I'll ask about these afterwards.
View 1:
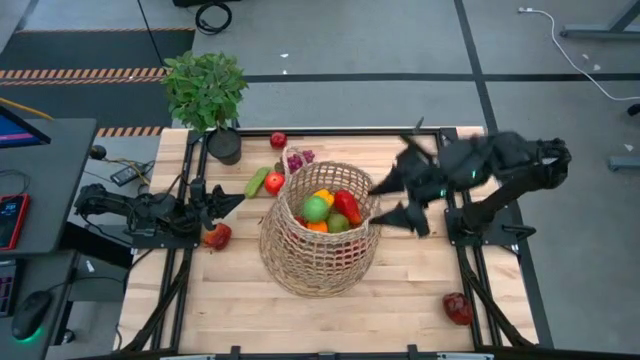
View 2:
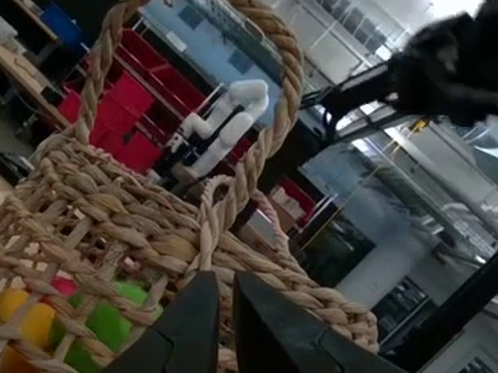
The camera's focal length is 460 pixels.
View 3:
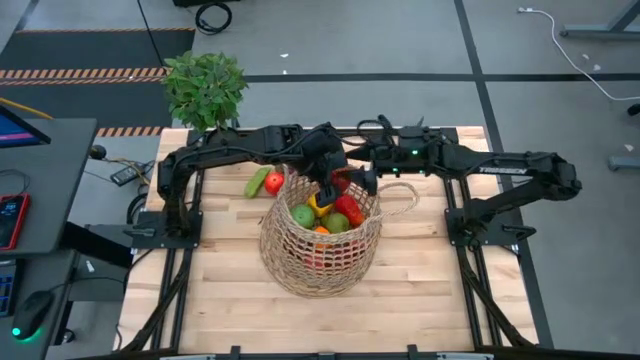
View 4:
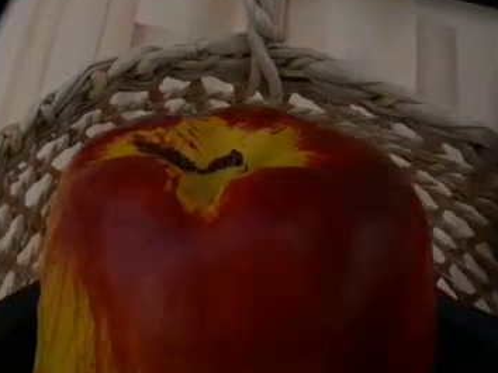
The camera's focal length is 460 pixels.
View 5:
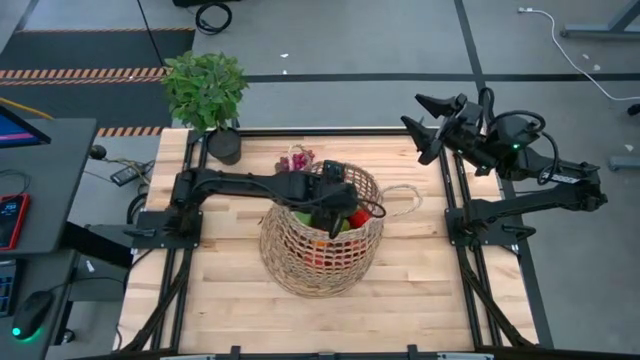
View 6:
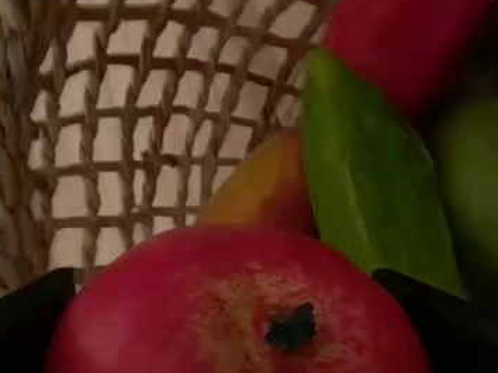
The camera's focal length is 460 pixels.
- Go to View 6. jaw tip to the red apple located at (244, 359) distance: 1.7 inches
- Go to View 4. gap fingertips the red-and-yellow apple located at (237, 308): 1.9 inches
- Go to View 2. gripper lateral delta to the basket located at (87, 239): 2.2 inches to the left
